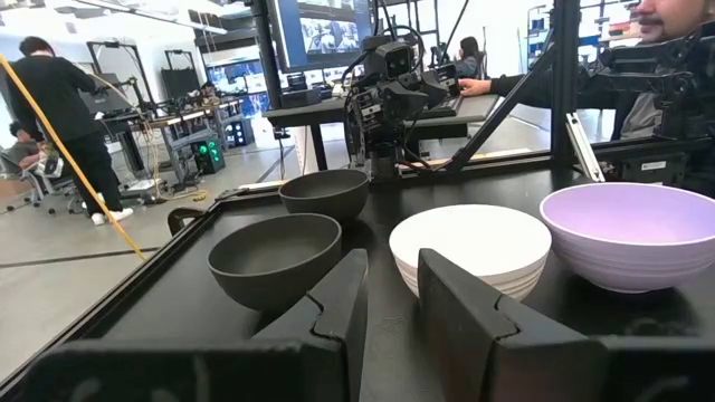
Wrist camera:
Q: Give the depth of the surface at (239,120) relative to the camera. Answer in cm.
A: approx. 575.8 centimetres
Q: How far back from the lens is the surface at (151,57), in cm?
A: approx. 508.0 centimetres
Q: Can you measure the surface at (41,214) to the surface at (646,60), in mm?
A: approx. 5745 millimetres
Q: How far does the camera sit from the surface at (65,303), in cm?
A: approx. 231.6 centimetres
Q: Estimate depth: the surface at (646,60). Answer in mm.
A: approx. 751 millimetres
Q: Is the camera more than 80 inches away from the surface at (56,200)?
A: yes
